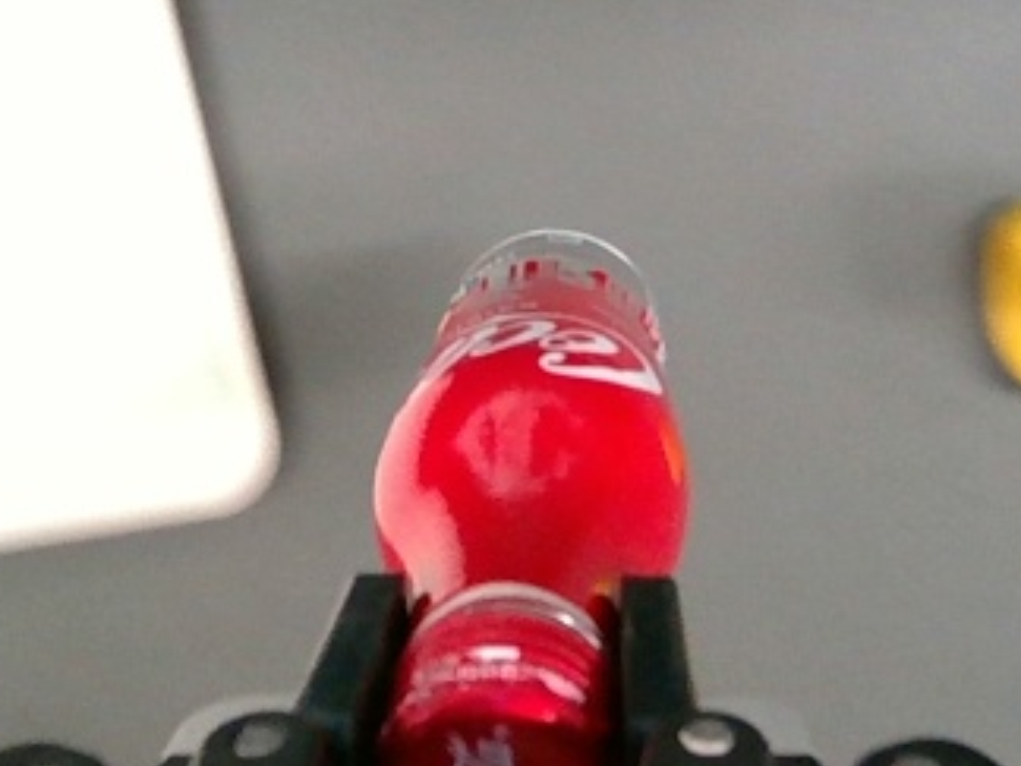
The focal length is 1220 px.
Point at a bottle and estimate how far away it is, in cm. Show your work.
Pixel: (534, 455)
Edges: (392, 570), (669, 570)
Span in pixels = 669 - 392 = 277 px
Physical span ~ 3.7 cm
Distance from the camera = focal length * physical span / span in pixels = 1220 * 3.7 / 277 = 16.3 cm
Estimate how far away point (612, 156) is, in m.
0.477
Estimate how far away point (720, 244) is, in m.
0.486
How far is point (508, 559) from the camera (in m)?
0.147
